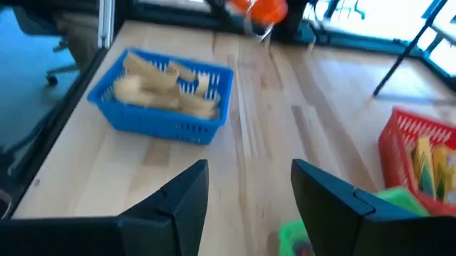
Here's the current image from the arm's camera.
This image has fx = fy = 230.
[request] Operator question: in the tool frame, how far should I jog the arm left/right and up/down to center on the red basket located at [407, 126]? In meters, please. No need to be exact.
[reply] Right: 0.25 meters / down: 0.06 meters.
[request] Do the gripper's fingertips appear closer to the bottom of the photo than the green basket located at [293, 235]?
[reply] No.
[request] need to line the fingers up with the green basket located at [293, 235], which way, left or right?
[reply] Right.
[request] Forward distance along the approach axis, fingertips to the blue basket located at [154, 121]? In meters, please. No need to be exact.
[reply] 0.16 meters.
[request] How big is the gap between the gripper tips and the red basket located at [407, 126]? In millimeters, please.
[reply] 346 millimeters.
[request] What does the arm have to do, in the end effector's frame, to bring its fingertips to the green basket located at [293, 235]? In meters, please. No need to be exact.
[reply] Right: 0.04 meters / down: 0.11 meters / forward: 0.06 meters.
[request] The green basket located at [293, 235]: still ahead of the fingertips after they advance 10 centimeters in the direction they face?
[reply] No.
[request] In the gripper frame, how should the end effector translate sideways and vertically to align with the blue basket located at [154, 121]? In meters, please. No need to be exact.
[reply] Left: 0.10 meters / down: 0.03 meters.
